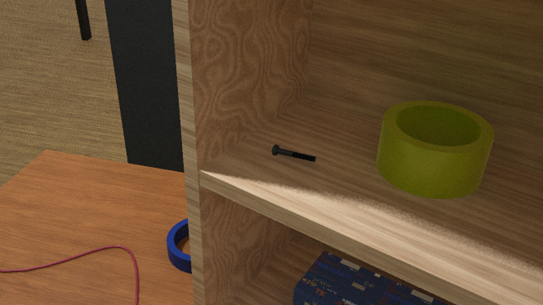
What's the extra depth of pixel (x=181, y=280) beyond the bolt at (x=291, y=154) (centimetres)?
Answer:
Something like 18.4 cm.
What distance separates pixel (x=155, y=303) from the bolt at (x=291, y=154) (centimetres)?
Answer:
They're about 29.4 cm apart.
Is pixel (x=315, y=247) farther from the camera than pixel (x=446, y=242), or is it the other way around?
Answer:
Pixel (x=315, y=247).
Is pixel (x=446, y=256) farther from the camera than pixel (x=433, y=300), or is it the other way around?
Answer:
It would be pixel (x=433, y=300).
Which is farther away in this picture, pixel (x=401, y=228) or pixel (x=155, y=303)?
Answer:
Probably pixel (x=155, y=303).
